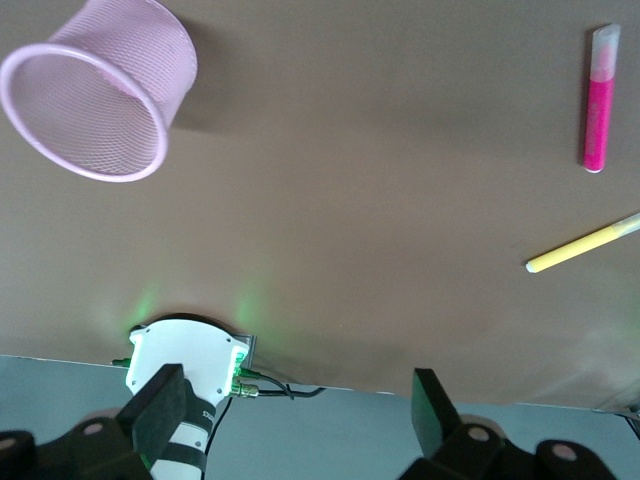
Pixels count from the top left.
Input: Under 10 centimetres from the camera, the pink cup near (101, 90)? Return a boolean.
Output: False
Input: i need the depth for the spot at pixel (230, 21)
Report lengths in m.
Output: Its depth is about 0.270 metres.
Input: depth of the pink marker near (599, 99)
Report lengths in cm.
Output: It's about 29.7 centimetres away.
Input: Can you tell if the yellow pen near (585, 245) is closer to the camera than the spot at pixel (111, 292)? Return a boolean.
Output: True
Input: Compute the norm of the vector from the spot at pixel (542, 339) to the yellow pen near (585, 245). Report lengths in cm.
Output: Best guess: 25.2 centimetres.
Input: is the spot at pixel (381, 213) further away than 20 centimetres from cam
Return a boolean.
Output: True
